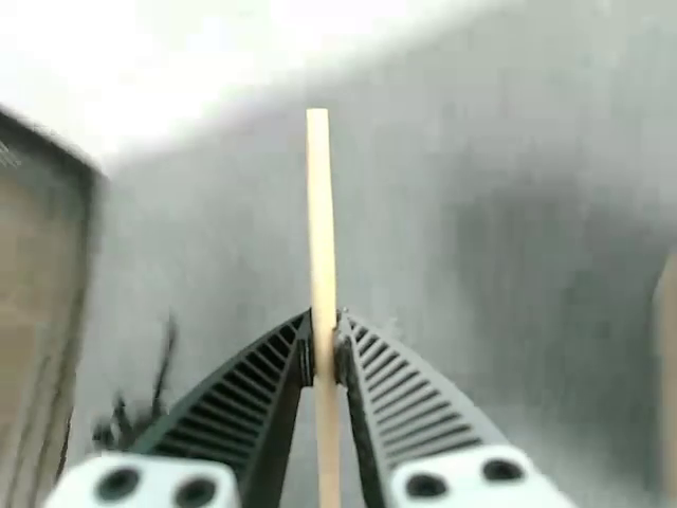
Is the held stick seen at (321, 212) more distant from the camera than 28 cm?
No
For point (529, 278) and point (417, 485), how much farther from the camera is the first (centimetres)?
25.3 cm
Say how far the held stick seen at (321, 212) is from point (562, 114). Give it in centimetres.
29.3 cm
